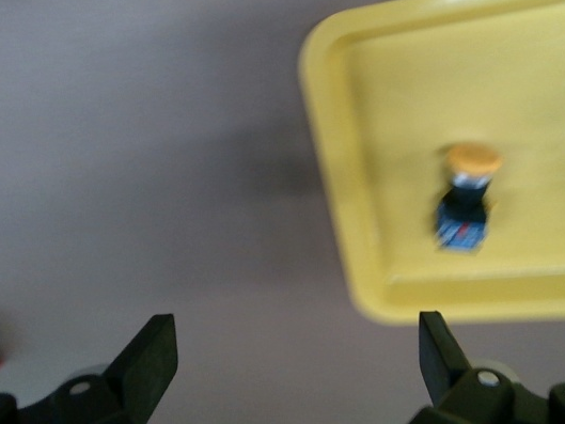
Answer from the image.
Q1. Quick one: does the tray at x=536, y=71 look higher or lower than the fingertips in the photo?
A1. Higher.

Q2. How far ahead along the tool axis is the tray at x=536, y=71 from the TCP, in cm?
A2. About 13.1cm.

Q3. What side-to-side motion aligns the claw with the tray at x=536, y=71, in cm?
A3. Right: 15.7cm.

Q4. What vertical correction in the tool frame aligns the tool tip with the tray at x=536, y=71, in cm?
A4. Up: 11.3cm.

